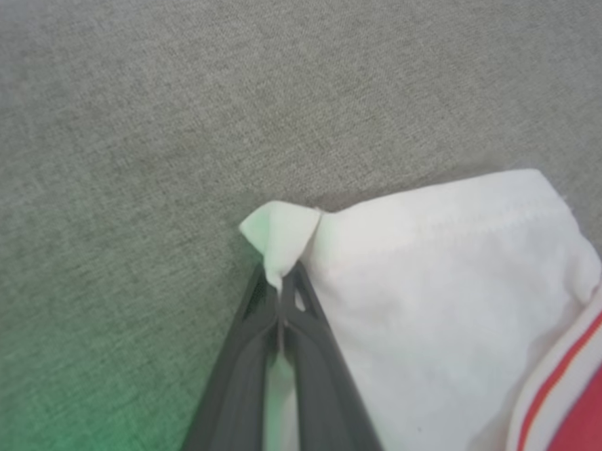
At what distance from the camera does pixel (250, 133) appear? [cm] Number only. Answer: 11
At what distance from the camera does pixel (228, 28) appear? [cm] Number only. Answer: 11
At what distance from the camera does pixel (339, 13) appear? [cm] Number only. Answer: 12
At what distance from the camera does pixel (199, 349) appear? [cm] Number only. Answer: 9
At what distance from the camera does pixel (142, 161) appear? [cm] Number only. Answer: 10
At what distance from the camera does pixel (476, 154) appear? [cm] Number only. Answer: 13
